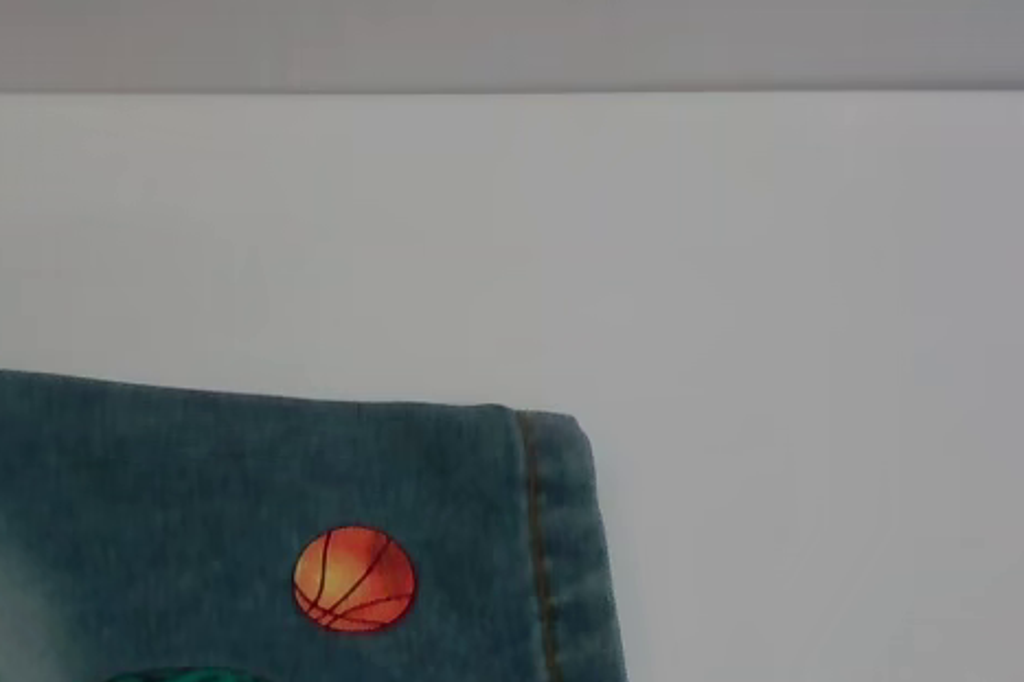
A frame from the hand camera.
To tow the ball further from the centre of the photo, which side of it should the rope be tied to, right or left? left
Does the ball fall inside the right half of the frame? no
